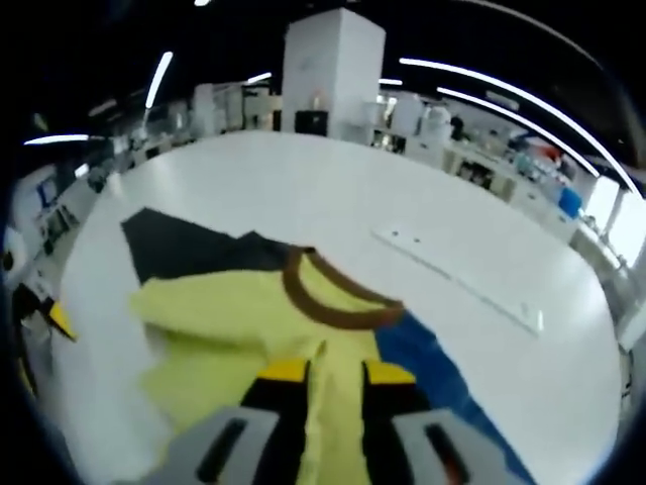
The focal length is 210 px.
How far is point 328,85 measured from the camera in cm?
188.8

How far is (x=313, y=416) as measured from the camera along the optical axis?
4.46 inches

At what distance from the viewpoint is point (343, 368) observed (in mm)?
154

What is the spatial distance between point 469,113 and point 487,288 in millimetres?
6383

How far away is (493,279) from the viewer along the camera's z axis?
25.0cm

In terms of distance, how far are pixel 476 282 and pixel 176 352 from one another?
0.36 metres

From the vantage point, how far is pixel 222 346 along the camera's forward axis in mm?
150

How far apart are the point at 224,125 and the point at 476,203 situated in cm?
622.1

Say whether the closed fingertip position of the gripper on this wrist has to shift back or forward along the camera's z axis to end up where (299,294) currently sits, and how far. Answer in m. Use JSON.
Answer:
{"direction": "forward", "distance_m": 0.081}

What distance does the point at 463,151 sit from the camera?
5.635 feet

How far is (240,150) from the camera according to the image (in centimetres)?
76.2

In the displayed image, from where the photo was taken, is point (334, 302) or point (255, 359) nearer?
point (255, 359)

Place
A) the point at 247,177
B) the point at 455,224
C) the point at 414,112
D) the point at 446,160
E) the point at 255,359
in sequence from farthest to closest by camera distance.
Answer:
the point at 446,160
the point at 414,112
the point at 247,177
the point at 455,224
the point at 255,359

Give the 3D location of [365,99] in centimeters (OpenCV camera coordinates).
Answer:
(47.3, -224.7, 228.1)

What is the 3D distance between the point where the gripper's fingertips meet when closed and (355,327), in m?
0.06

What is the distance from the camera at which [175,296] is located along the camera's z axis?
7.14 inches

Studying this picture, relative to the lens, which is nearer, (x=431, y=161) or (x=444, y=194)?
(x=444, y=194)

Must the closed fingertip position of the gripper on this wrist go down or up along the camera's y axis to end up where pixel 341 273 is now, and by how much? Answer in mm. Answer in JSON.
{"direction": "up", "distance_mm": 42}

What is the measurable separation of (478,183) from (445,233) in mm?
4579

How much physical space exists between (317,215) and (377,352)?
0.779 feet

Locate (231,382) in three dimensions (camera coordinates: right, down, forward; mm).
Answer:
(-77, 93, 131)

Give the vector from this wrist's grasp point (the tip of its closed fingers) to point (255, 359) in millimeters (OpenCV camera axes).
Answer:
(-71, 21, 18)

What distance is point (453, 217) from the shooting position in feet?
1.26

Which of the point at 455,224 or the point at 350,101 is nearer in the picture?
the point at 455,224

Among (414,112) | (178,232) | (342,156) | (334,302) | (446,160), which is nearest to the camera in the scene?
(334,302)

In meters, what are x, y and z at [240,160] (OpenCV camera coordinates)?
(-0.313, -0.349, 0.621)

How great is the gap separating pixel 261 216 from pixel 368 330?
0.25m
